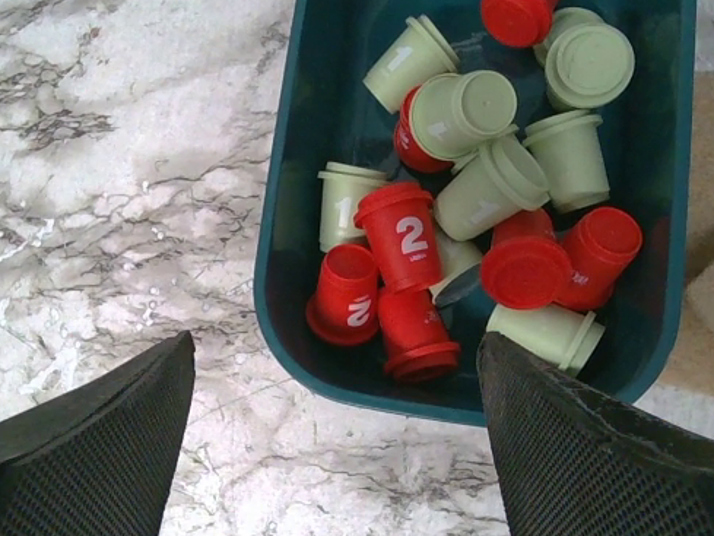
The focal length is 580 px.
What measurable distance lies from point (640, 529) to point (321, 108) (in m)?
0.247

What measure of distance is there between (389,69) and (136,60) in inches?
6.70

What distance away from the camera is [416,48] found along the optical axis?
278 millimetres

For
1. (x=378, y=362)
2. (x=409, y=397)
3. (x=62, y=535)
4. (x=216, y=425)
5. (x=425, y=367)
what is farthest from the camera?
(x=216, y=425)

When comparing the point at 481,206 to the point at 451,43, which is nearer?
the point at 481,206

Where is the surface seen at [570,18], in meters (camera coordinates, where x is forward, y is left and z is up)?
(0.289, -0.106, 0.124)

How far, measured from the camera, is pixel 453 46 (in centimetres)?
31.0

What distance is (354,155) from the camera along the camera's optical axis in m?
0.307

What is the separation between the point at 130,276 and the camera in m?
0.328

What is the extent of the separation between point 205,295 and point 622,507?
0.271m

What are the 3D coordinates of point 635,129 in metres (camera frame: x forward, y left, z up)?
(0.256, -0.123, 0.061)

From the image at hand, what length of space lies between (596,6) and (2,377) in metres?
0.389

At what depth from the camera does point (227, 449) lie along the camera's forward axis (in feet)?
0.979

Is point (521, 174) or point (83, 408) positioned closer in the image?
point (83, 408)

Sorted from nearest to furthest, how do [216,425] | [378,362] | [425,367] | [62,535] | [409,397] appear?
1. [62,535]
2. [409,397]
3. [425,367]
4. [378,362]
5. [216,425]

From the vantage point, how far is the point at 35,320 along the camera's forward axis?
336mm

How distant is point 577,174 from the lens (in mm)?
256

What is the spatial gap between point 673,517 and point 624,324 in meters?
0.194

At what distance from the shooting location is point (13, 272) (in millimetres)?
345

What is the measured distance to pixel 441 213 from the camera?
0.254 m

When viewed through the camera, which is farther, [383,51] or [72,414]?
[383,51]

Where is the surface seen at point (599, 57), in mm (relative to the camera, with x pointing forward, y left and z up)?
(249, -104, 90)

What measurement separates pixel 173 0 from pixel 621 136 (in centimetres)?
27.4
